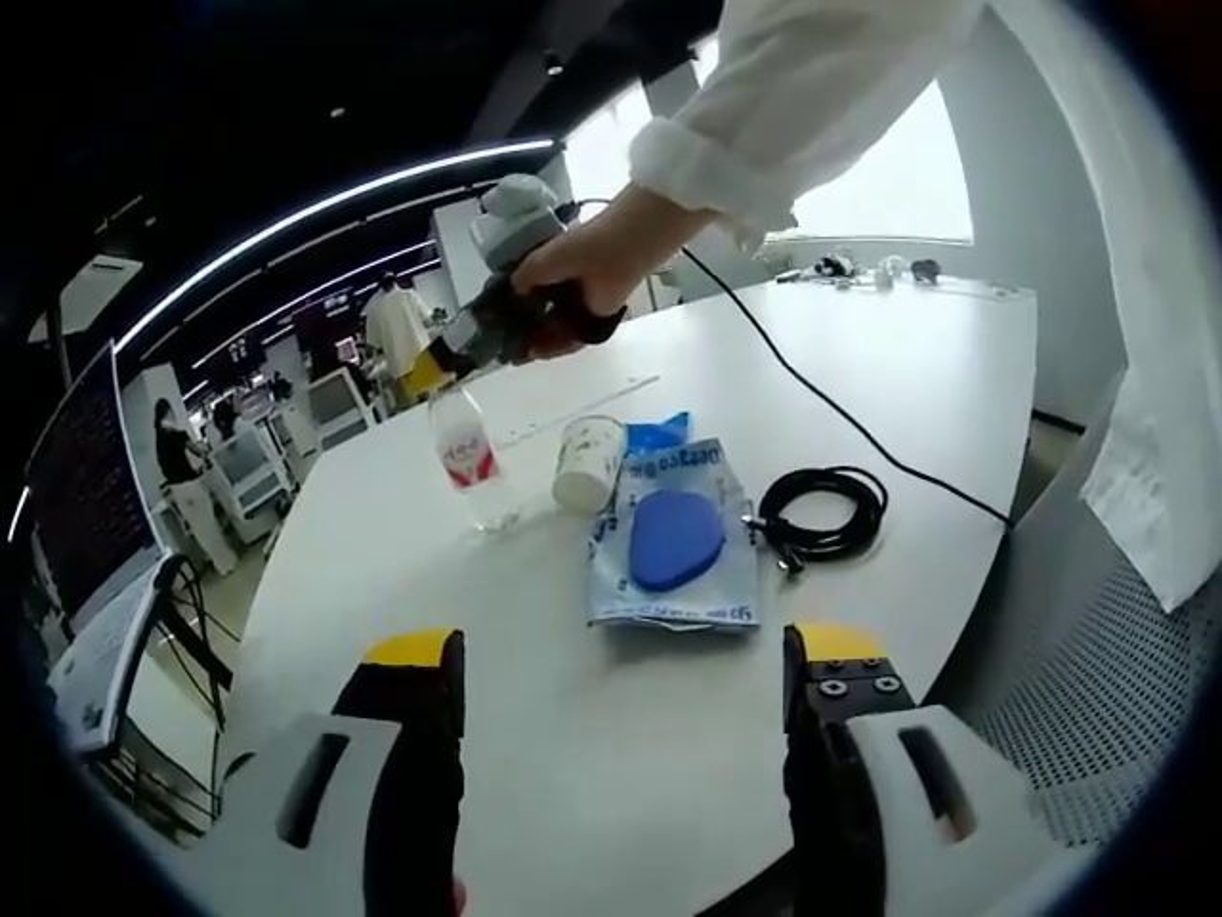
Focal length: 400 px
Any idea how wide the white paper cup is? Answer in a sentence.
I'd say 0.06 m.

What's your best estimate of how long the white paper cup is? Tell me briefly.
0.10 m.

